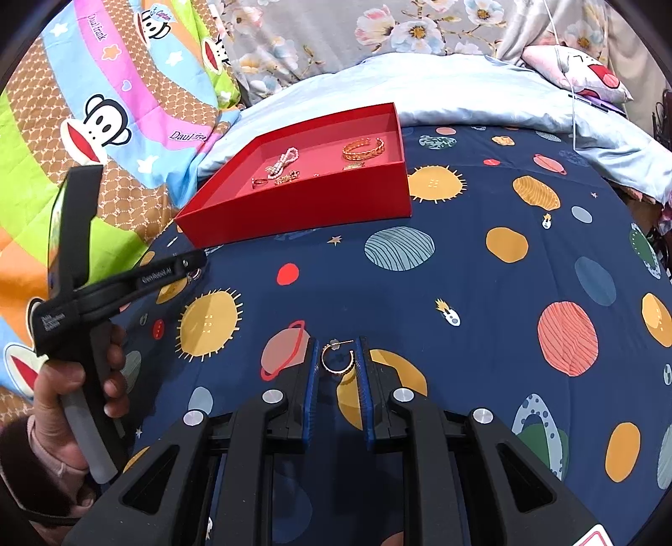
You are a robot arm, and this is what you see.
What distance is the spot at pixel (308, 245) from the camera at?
21.4 centimetres, roughly.
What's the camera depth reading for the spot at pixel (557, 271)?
13.0 centimetres from the camera.
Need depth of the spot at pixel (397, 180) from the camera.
About 17.7 centimetres from the camera.
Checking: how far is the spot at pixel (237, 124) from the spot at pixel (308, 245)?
Looks like 68.5 centimetres.
